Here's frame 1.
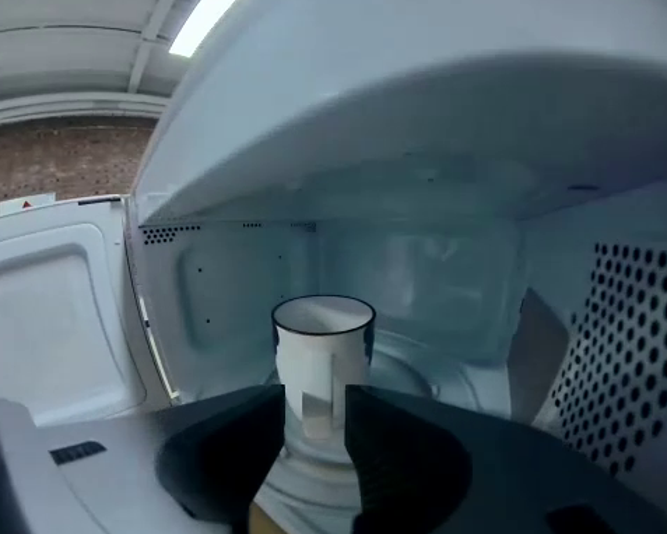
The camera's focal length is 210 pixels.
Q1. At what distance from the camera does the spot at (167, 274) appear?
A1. About 19.2 cm

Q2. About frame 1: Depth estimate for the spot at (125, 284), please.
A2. About 15.6 cm

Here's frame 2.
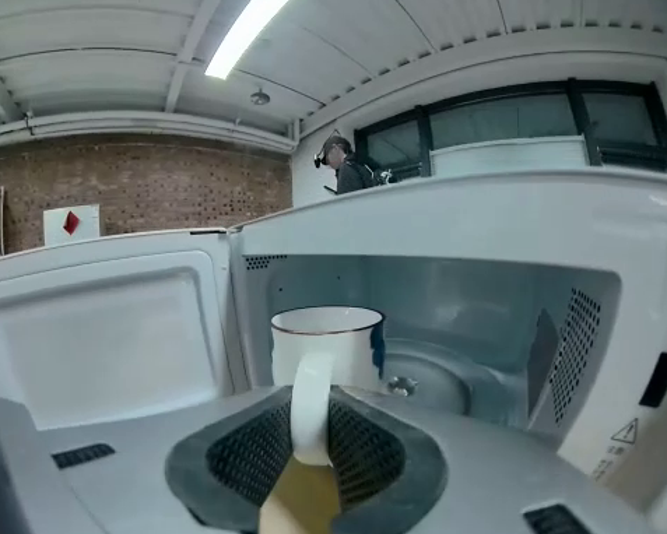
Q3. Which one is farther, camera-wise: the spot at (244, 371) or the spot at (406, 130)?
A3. The spot at (406, 130)

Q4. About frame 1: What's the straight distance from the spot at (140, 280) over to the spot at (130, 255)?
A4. About 2.8 cm

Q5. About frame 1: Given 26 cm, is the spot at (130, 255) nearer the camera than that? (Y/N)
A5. Y

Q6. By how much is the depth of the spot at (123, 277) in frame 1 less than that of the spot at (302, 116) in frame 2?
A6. 259.4 cm

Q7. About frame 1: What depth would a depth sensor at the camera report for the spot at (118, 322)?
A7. About 14.9 cm

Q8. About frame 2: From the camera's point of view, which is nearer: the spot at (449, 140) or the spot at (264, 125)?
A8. The spot at (449, 140)

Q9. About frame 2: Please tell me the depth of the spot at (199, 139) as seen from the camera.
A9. About 223.6 cm

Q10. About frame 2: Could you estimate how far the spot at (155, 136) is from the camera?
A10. About 184.6 cm

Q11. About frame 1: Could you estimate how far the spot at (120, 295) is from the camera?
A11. About 15.2 cm

